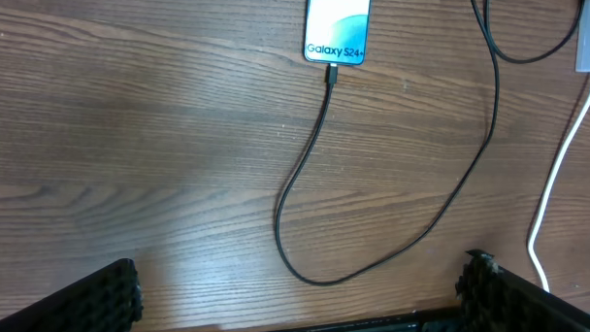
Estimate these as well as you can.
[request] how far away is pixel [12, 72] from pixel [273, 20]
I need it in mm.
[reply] Around 252 mm.
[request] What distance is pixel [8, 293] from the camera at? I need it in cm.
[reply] Looks like 32.5 cm.
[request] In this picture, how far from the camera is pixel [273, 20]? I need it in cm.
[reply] 34.0 cm or so.
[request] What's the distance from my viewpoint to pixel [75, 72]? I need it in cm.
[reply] I'd say 29.5 cm.
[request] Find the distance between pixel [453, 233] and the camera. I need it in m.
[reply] I'd estimate 0.501 m.
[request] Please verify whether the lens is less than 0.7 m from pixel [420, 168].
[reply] Yes
